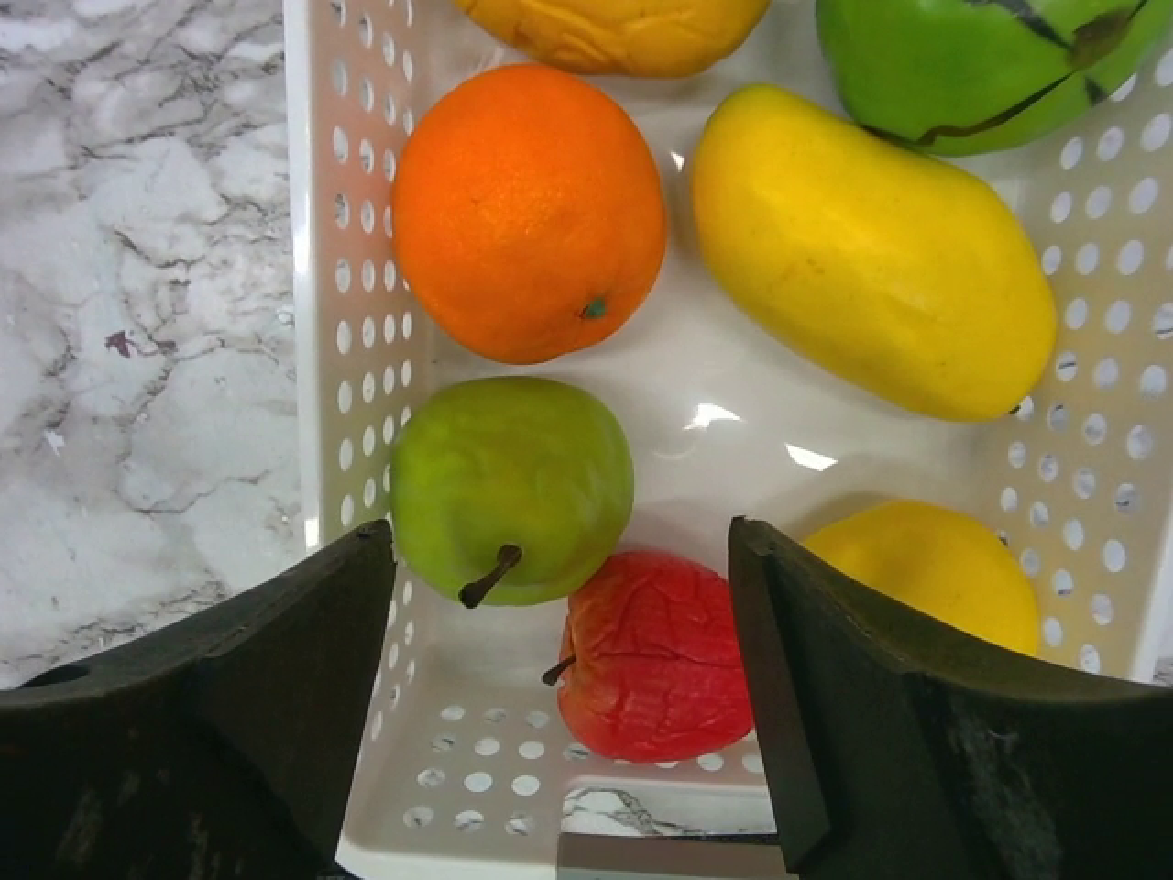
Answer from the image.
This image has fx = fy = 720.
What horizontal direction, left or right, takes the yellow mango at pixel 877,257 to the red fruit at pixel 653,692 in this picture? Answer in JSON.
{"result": "left"}
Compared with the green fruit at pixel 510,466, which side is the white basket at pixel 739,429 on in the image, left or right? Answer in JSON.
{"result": "right"}
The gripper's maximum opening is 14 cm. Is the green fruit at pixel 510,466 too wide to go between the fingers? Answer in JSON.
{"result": false}
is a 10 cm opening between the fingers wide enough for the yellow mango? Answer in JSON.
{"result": true}
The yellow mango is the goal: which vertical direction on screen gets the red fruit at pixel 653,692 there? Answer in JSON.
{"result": "up"}
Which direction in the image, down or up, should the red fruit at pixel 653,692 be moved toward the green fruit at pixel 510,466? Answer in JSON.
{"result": "up"}
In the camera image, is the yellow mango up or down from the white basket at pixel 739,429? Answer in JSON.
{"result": "up"}
